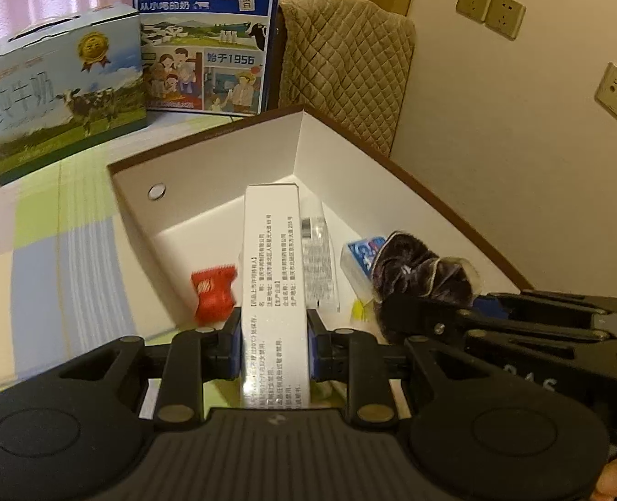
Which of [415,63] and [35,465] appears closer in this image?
[35,465]

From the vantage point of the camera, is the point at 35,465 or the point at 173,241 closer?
the point at 35,465

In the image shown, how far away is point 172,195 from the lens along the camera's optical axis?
344 mm

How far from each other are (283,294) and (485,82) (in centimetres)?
77.2

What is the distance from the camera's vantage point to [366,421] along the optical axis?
0.061m

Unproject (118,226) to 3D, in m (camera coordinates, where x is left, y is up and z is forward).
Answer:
(0.227, 0.027, 0.366)

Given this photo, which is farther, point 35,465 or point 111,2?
point 111,2

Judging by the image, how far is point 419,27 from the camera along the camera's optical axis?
0.712 m

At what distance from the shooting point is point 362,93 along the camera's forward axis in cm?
75.7

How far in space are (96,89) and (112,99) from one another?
0.112 feet

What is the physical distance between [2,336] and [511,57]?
38.40 inches

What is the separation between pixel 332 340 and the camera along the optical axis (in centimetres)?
11.1

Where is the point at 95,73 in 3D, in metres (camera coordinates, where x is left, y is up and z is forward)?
(0.292, 0.246, 0.362)

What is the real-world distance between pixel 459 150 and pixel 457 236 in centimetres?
58.9

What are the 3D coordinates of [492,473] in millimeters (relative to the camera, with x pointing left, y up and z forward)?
(-32, -38, 42)

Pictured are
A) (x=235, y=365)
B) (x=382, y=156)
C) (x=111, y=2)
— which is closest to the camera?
(x=235, y=365)

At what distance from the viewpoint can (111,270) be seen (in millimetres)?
329

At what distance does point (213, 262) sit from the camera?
1.188ft

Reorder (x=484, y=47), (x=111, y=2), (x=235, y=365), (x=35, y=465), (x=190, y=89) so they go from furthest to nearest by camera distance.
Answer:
(x=111, y=2)
(x=484, y=47)
(x=190, y=89)
(x=235, y=365)
(x=35, y=465)

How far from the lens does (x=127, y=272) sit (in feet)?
1.091

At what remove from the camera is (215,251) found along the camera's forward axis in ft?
1.216

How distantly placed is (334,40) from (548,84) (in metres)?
0.470

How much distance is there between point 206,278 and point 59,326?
0.551 feet
